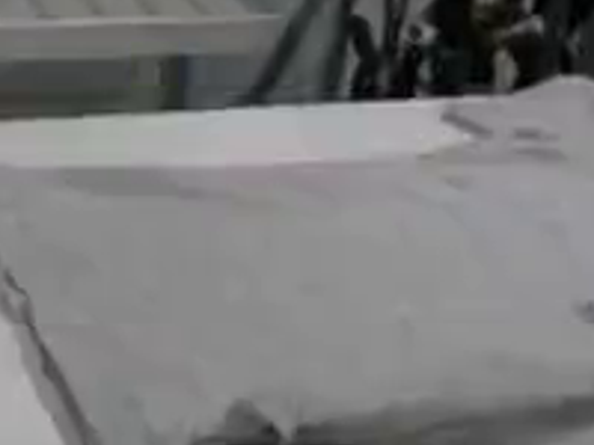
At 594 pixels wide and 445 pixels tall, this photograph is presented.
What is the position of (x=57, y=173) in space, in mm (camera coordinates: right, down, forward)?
(-136, -28, 549)

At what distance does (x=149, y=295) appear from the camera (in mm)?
456

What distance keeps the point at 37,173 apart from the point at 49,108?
0.822 meters

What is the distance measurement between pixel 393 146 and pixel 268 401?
0.965 ft

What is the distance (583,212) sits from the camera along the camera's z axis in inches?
23.42

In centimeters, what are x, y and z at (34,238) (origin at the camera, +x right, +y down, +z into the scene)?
(-13.2, 0.8, 48.4)

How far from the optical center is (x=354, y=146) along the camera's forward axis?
0.642m

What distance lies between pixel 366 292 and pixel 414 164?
16.0cm

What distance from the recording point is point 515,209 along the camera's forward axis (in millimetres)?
587

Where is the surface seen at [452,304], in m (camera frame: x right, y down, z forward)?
(0.075, 0.040, 0.483)

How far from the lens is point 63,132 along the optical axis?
0.601m

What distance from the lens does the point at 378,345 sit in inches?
17.43

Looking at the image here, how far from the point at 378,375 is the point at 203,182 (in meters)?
0.191

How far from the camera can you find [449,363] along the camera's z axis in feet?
1.438

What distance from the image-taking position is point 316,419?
0.385 meters

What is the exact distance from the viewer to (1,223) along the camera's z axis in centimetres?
49.1

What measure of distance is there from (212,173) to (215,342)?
16.7 cm

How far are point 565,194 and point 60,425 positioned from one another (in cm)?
36.4
